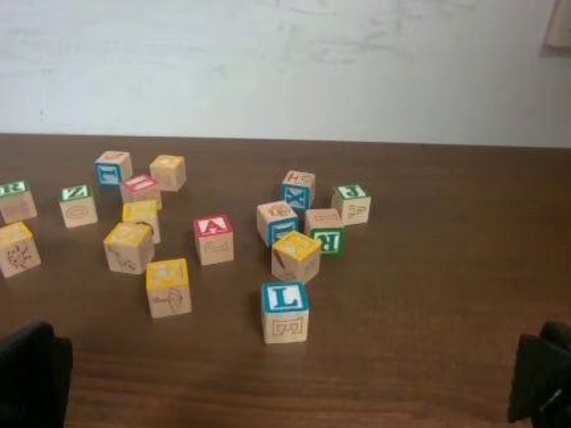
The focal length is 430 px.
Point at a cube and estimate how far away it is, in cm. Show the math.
Position in the image: (282, 296)
Endpoints: (284, 282), (284, 342)
Size in the image = 342 - 282 = 60 px
Actual size: about 4.2 cm
Distance = focal length * actual size / size in the image = 430 * 4.2 / 60 = 30.1 cm
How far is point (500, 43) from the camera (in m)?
0.554
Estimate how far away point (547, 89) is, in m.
0.583
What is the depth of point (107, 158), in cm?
49.7
